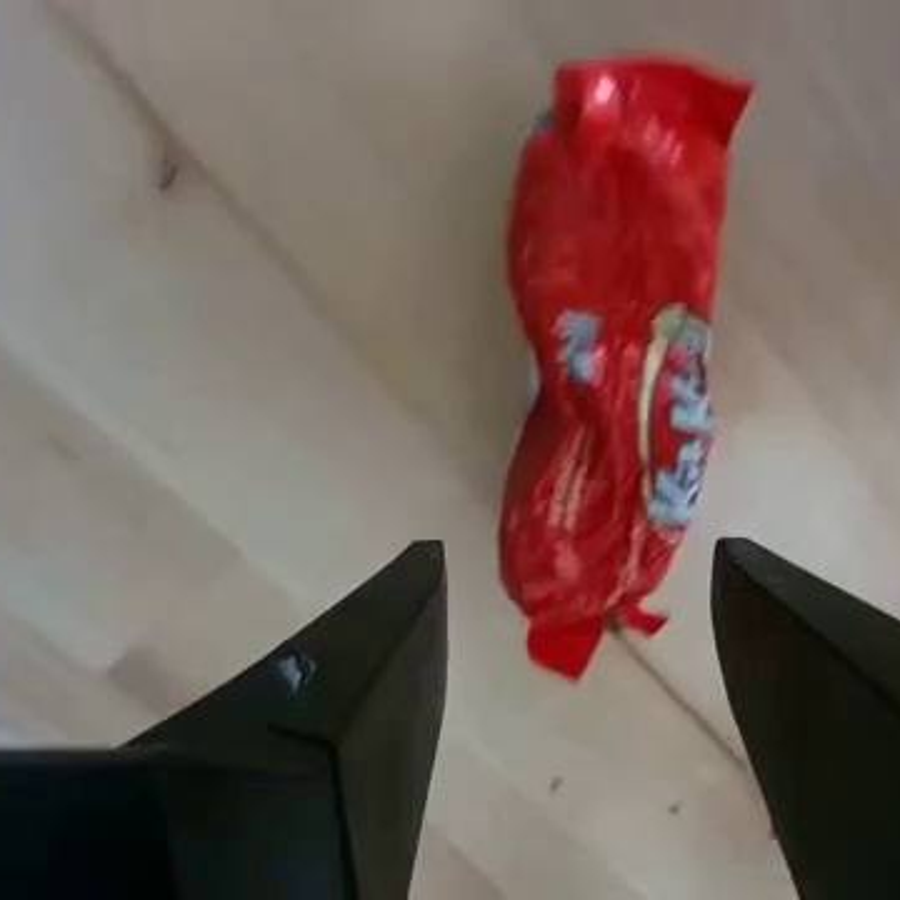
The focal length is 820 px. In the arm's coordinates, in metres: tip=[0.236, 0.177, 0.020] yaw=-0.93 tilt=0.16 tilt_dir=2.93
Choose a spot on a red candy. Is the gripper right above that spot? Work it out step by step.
Red candy: at (618, 476)
Where the gripper would land: (603, 562)
Offset right in the picture: about 0.001 m
Offset up in the picture: about 0.013 m
Picture right, in the arm's axes = (cos(yaw), sin(yaw)) = (cos(-0.93), sin(-0.93)) = (0.598, -0.802)
Picture up, in the arm's axes = (-sin(yaw), cos(yaw)) = (0.802, 0.598)
Move = offset right * picture right + offset up * picture up = 0.001 * (0.598, -0.802) + 0.013 * (0.802, 0.598) = (0.011, 0.007) m
Target = tip + move = (0.236, 0.177) + (0.011, 0.007) = (0.247, 0.184) m
Distance to move = sqrt(0.011^2 + 0.007^2) = 0.013 m
Lined up (within 0.02 m)? 0.013 < 0.02, so yes
